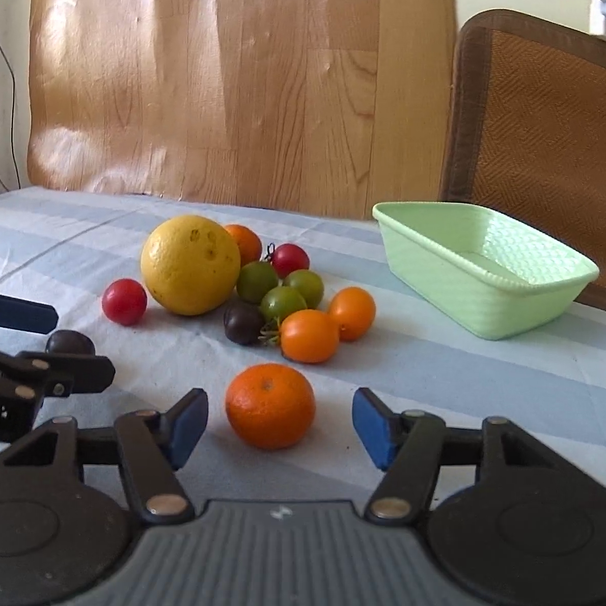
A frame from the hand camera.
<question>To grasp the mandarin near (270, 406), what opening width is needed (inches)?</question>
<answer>Around 1.5 inches, I'd say.</answer>
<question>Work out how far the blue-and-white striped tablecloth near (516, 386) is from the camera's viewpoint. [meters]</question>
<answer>Close to 0.191 meters.</answer>
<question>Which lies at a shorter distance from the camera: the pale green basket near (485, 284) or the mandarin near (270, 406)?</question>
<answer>Looks like the mandarin.</answer>
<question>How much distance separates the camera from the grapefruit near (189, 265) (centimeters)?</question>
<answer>I'd say 21.3 centimeters.</answer>
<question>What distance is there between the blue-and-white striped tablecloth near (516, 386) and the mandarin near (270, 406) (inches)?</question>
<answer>It's about 6.0 inches.</answer>
